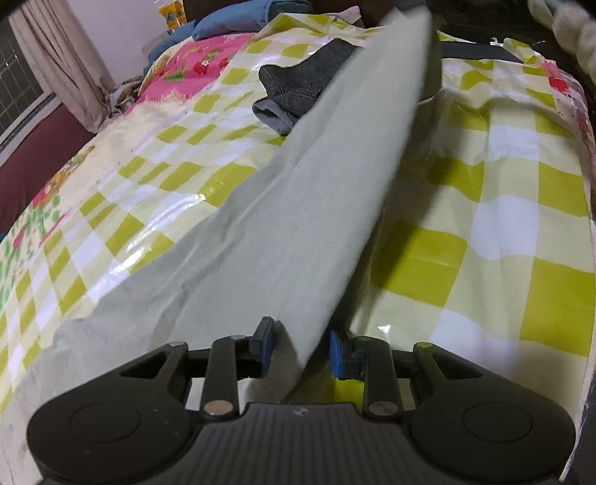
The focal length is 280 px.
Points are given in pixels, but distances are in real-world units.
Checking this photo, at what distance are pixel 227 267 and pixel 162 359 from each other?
4.40 inches

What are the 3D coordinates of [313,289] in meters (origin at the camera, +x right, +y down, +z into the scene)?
(0.008, 0.025, 0.152)

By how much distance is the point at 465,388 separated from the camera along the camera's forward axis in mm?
58

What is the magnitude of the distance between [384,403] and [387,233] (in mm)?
138

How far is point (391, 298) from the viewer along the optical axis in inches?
5.99

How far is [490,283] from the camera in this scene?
13.2 centimetres

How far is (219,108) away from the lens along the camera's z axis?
497mm

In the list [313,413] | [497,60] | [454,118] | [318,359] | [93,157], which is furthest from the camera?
[93,157]

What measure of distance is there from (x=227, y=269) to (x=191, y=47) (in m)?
0.887

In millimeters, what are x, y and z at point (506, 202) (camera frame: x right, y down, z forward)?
(149, -31, 160)

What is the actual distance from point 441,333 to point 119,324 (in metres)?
0.238

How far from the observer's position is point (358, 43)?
0.497m

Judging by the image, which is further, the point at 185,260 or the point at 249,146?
the point at 249,146

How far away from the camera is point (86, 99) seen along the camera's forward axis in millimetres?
1290

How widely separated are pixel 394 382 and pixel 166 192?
0.340 metres

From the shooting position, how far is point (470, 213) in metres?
0.173

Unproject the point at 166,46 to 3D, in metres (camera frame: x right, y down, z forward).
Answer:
(-0.578, -0.876, 0.918)

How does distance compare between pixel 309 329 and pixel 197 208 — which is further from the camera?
pixel 197 208

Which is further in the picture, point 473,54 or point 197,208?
point 473,54

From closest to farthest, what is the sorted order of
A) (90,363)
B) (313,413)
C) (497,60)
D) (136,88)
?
(313,413) < (90,363) < (497,60) < (136,88)

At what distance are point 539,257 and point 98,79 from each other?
90.68 inches

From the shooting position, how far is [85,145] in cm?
79.0

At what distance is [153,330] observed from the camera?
17.4 cm
